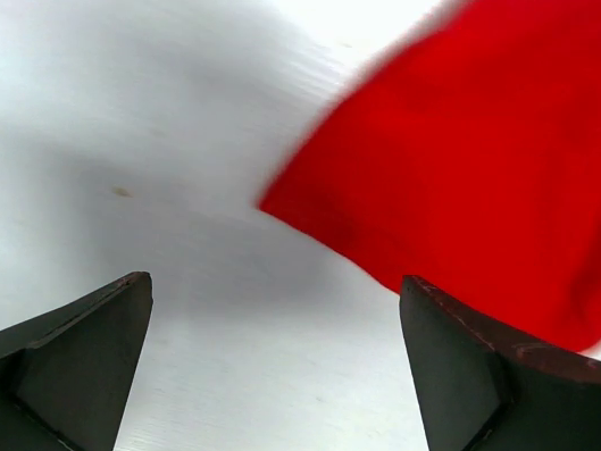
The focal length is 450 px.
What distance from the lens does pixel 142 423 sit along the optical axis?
0.243 meters

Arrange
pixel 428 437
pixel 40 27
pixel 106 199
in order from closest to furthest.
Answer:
1. pixel 428 437
2. pixel 40 27
3. pixel 106 199

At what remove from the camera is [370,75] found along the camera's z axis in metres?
0.161

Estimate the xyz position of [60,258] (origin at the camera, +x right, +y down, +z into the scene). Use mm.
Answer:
(-104, 14, 190)

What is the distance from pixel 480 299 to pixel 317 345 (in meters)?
0.081

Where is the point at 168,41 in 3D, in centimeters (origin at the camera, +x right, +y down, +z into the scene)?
(-4.5, -6.3, 15.1)

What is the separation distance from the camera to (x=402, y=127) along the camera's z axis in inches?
6.72

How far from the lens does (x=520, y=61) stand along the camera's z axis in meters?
0.161

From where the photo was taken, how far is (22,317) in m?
0.203

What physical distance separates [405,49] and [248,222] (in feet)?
0.291

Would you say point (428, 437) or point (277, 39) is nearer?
point (428, 437)

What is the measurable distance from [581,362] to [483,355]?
0.016m

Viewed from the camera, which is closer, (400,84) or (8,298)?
(400,84)

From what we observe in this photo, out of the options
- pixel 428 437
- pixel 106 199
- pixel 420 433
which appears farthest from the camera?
pixel 420 433

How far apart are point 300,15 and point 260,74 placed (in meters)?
0.024

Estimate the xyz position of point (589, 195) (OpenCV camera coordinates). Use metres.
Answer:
(0.122, -0.012, 0.189)

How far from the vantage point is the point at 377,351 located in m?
0.226

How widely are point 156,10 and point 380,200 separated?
10.8cm

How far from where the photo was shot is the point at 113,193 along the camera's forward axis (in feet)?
0.580

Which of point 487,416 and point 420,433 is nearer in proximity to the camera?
point 487,416

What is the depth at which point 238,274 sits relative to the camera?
0.652ft

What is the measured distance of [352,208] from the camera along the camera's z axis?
0.186m

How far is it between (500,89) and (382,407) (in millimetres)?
173
